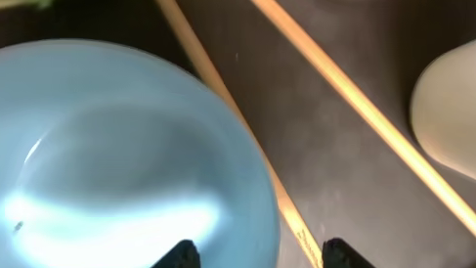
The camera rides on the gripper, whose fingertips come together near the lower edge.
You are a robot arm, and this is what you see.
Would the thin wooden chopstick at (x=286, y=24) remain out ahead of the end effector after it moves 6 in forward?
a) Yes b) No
b
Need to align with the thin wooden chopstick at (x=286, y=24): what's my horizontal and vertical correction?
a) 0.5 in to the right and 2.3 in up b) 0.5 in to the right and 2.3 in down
a
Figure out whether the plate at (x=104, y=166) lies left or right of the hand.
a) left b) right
a
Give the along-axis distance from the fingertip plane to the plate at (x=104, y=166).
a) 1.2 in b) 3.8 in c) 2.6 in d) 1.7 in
d
